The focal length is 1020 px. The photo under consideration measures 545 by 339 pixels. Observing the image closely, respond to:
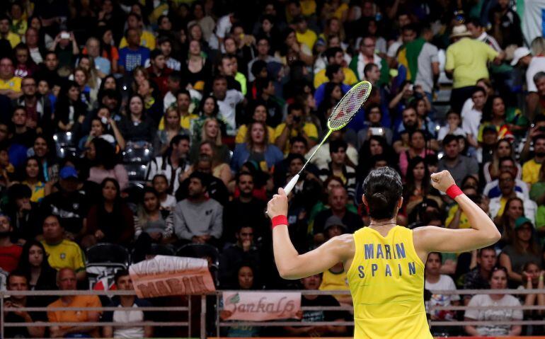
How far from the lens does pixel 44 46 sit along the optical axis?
15492 millimetres

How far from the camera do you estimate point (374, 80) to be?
13.9m

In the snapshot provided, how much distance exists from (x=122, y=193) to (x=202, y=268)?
355cm

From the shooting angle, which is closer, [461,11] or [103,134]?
[103,134]

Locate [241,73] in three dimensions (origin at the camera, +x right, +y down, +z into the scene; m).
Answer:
(-0.44, -1.34, 14.34)

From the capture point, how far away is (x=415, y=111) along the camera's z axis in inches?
509

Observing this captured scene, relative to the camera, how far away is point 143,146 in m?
12.7

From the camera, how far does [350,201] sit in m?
11.7

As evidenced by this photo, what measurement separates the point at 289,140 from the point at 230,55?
2088 millimetres

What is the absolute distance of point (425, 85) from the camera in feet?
47.8

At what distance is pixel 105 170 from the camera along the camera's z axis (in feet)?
39.7

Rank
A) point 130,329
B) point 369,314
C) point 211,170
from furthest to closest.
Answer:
1. point 211,170
2. point 130,329
3. point 369,314

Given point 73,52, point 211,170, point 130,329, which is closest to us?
point 130,329

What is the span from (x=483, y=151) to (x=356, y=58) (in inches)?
105

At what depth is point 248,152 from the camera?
12.6m

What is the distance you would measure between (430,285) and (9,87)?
6.76 metres

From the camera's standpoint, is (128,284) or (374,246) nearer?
(374,246)

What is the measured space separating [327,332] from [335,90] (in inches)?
180

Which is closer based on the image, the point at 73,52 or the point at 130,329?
the point at 130,329

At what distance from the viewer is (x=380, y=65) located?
47.5 feet

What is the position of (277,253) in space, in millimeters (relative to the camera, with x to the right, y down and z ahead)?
(21, 381, 4652)

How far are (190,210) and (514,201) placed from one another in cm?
357

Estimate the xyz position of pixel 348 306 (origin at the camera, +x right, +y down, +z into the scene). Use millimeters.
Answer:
(684, 1235, 9180)
